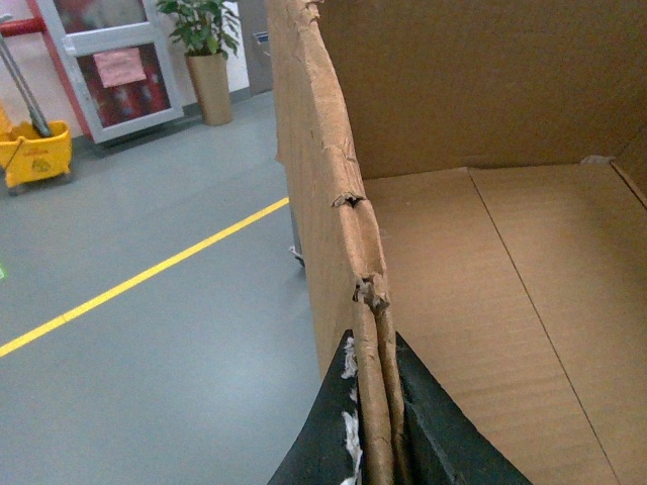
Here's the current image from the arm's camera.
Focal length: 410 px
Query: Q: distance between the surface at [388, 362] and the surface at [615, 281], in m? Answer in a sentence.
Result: The surface at [388, 362] and the surface at [615, 281] sit about 0.306 m from each other.
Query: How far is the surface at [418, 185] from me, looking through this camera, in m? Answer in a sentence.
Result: The surface at [418, 185] lies at roughly 0.350 m from the camera.
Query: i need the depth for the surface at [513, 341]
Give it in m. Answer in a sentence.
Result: Relative to the camera, the surface at [513, 341] sits at a depth of 0.279 m.
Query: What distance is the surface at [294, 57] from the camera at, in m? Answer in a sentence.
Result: The estimated depth of the surface at [294, 57] from the camera is 0.149 m.
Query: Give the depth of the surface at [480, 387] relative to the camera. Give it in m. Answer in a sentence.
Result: The camera sees the surface at [480, 387] at a depth of 0.260 m.
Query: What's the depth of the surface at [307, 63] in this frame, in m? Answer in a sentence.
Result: Measured from the camera, the surface at [307, 63] is 0.129 m away.
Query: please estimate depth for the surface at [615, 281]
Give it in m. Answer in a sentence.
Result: The distance between the lens and the surface at [615, 281] is 0.309 m.
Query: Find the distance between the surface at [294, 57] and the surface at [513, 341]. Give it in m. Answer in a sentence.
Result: distance from the surface at [294, 57] to the surface at [513, 341] is roughly 0.231 m
